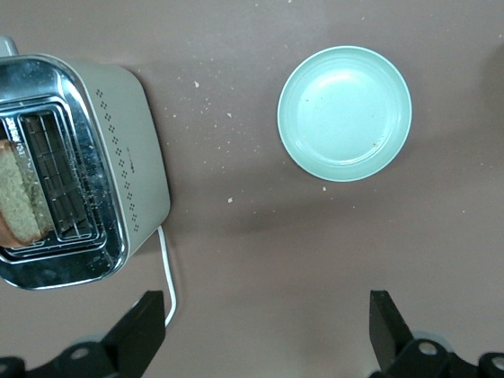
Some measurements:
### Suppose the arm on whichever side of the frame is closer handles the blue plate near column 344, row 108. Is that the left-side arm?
no

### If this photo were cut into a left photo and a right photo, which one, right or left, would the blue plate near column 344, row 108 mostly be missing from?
left

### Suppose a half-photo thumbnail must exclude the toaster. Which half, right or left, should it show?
right

